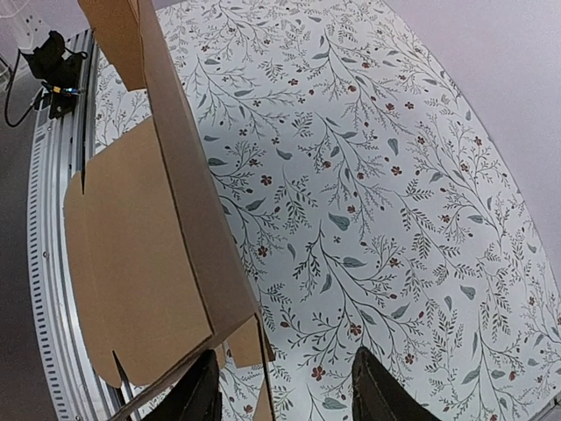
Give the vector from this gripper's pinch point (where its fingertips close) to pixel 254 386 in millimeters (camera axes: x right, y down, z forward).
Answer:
(-37, 178, 249)

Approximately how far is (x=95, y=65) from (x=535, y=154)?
2.975 ft

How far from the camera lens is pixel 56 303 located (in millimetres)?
372

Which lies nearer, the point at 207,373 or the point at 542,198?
the point at 207,373

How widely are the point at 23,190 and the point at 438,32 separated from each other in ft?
2.960

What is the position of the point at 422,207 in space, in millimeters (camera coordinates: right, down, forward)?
(213, -2, 419)

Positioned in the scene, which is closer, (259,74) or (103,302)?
(103,302)

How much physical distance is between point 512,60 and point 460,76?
5.46 inches

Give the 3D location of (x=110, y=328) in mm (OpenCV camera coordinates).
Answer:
(-248, 173, 362)

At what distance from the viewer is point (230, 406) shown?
332mm

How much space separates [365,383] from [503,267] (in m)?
0.455

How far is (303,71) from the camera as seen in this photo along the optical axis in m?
0.509

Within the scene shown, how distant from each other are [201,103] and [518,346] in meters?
0.675

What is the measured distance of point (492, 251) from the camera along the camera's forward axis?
1.288 ft

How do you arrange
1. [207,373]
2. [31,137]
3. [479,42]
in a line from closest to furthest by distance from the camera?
1. [207,373]
2. [479,42]
3. [31,137]

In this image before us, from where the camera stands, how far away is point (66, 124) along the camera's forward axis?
1.599 ft

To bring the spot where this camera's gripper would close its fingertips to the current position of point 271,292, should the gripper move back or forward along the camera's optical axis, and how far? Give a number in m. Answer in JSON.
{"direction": "forward", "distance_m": 0.290}

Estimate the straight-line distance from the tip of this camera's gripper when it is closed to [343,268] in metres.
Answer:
0.311

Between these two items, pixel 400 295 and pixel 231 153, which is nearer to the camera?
pixel 400 295

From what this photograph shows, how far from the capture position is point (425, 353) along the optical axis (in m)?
0.348

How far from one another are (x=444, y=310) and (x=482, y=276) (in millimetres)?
86

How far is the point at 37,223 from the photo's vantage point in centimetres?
41.7

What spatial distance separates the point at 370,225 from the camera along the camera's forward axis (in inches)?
16.19

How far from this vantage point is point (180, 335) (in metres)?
0.354

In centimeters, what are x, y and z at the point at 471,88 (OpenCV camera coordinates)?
(36.7, -23.4, 46.7)

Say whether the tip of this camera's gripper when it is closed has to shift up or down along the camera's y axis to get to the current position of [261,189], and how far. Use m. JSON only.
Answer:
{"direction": "up", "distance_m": 0.081}

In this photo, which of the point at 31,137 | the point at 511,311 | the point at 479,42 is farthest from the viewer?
the point at 31,137
